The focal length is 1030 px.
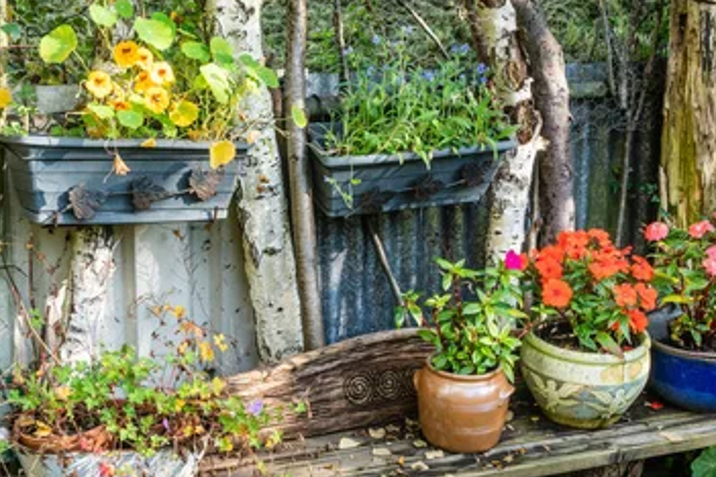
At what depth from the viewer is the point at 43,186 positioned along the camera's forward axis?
8.55 ft

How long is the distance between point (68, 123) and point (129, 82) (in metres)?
0.29

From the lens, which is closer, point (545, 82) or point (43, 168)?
point (43, 168)

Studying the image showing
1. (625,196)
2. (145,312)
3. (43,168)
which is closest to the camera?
(43,168)

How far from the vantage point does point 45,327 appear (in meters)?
2.94

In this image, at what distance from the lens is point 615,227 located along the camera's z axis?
381 cm

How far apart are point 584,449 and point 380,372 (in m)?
0.66

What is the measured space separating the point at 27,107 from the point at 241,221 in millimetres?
704

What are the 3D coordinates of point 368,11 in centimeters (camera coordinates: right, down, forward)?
(4, -89, 403)

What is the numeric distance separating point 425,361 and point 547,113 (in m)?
0.96

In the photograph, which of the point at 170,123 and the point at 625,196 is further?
the point at 625,196

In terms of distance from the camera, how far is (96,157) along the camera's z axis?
2.63m

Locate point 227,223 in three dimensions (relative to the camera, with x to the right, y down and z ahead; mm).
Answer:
(-404, -47, 3167)

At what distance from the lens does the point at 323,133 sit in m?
3.22

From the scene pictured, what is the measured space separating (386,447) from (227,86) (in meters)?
1.20

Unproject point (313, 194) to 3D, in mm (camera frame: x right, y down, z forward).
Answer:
(-139, -136, 3180)

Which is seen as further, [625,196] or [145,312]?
[625,196]

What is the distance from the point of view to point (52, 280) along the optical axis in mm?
2941

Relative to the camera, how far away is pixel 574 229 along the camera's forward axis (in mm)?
3707

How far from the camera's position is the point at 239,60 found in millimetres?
2738

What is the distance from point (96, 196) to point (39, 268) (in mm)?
394

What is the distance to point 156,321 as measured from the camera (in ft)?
10.2

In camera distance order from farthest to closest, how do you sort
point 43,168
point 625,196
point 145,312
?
point 625,196 > point 145,312 > point 43,168
